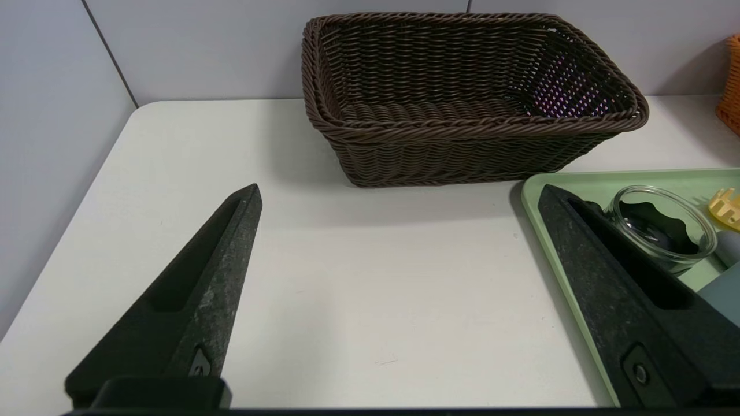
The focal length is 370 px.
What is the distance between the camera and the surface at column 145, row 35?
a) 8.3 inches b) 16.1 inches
b
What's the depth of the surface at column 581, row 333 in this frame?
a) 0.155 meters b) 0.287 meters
b
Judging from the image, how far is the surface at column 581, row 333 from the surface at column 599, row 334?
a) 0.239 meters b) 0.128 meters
a
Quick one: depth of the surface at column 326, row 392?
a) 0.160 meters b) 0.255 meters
b
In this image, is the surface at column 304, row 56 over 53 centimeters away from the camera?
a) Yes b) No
b
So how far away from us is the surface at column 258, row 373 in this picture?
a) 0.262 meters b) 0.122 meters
a
